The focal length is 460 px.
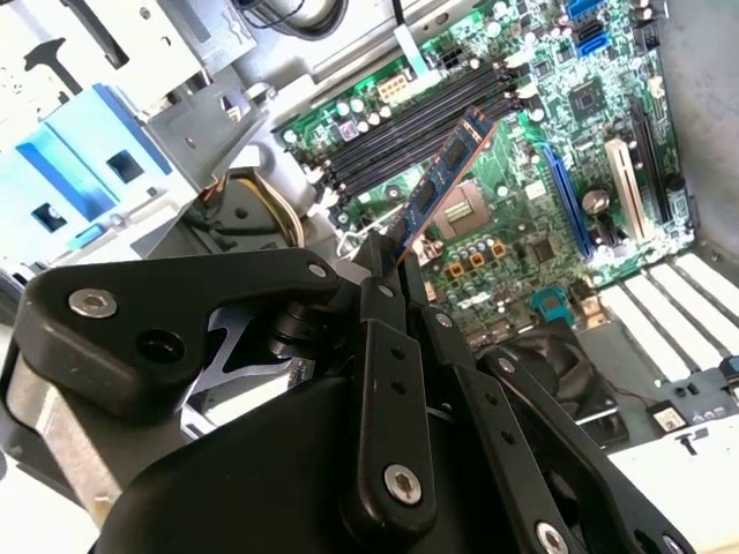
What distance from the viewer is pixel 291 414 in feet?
0.241

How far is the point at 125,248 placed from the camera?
0.673ft

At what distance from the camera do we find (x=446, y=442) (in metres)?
0.083

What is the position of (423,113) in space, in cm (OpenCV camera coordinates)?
(3.7, -11.0, 30.9)

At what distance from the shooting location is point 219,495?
0.057m

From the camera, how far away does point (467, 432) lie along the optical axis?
3.27 inches

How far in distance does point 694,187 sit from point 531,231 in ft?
0.394

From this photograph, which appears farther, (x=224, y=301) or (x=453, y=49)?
(x=453, y=49)

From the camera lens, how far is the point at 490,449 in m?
0.076

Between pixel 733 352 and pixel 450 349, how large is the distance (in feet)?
0.933

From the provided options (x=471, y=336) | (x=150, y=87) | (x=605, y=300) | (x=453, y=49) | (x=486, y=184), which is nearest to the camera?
(x=150, y=87)

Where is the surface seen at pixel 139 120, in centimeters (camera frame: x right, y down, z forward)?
(-8.9, -6.1, 17.7)

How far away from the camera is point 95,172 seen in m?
0.176

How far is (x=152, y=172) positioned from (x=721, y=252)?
0.395m

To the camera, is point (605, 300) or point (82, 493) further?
point (605, 300)

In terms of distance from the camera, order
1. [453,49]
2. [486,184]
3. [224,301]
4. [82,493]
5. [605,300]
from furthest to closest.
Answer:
[605,300]
[486,184]
[453,49]
[224,301]
[82,493]

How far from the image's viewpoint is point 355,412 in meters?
0.074

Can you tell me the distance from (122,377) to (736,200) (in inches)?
14.52

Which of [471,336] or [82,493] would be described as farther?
[471,336]

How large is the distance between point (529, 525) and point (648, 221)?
36.2cm

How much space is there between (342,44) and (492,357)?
0.264m

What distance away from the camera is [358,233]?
0.347 meters

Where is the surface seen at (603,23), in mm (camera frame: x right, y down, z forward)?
(147, -158, 282)
